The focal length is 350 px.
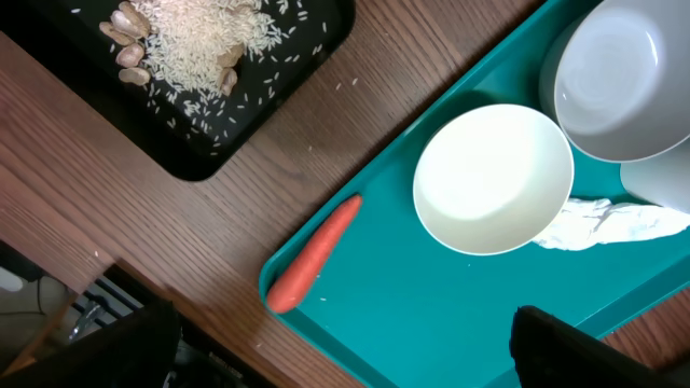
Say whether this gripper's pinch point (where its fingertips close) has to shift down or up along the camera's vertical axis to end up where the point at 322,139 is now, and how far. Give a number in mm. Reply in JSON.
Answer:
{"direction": "up", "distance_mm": 81}

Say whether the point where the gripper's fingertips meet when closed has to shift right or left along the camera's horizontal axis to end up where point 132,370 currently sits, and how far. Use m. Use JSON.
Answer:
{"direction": "left", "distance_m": 0.047}

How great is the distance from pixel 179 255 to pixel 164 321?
11.00 inches

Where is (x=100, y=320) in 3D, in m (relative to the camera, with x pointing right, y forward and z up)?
(-0.243, 0.343, -0.125)

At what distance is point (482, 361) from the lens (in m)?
0.385

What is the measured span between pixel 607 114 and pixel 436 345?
10.75 inches

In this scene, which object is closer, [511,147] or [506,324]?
[511,147]

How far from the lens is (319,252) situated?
0.313 m

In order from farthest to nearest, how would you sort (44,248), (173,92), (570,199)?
(44,248)
(570,199)
(173,92)

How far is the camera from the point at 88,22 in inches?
10.38

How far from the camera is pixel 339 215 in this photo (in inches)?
12.03

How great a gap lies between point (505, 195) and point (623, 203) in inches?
4.20

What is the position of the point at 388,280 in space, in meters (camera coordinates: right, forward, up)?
(0.042, 0.348, -0.086)

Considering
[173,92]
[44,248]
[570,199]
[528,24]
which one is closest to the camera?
[528,24]

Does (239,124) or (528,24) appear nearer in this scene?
(528,24)

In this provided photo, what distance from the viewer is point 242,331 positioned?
37.5 cm

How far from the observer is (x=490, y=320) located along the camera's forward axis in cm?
36.5

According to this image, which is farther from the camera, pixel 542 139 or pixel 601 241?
pixel 601 241

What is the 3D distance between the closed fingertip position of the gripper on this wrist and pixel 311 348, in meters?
0.320

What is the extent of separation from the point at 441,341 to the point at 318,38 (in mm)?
322

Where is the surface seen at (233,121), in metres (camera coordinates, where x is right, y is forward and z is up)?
(-0.094, 0.292, 0.061)

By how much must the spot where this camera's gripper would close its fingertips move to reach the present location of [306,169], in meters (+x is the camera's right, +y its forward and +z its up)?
(-0.034, 0.215, 0.055)

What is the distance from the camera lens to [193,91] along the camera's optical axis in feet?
0.923

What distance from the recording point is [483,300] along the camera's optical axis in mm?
356

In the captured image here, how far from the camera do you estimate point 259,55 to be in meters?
0.272

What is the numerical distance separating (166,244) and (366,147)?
21.2 cm

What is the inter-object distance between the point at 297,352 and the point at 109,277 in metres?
0.206
